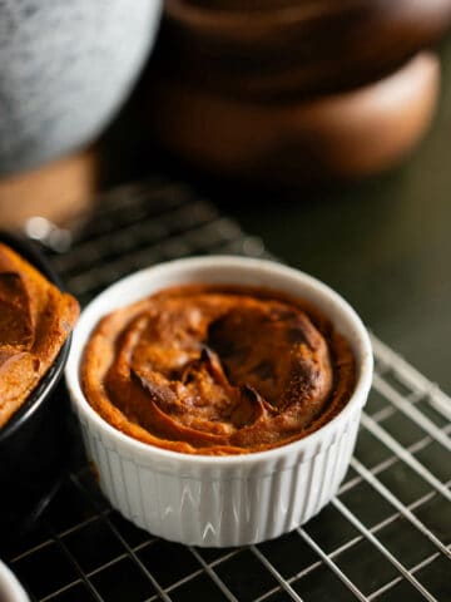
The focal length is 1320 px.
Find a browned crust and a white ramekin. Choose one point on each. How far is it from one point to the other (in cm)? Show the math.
Browned crust: pixel (218, 370), depth ≈ 40.8 cm
White ramekin: pixel (221, 479), depth ≈ 37.8 cm
Difference in the image plane ≈ 3.0 cm
Depth difference = 40.8 - 37.8 = 3.0 cm
Straight-line distance = √(difference in the image plane² + depth difference²) = √(3.0² + 3.0²) = 4.2 cm
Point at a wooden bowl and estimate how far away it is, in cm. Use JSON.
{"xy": [297, 128], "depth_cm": 53.9}
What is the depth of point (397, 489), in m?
0.425
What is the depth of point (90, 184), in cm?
57.5
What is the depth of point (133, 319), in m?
0.433
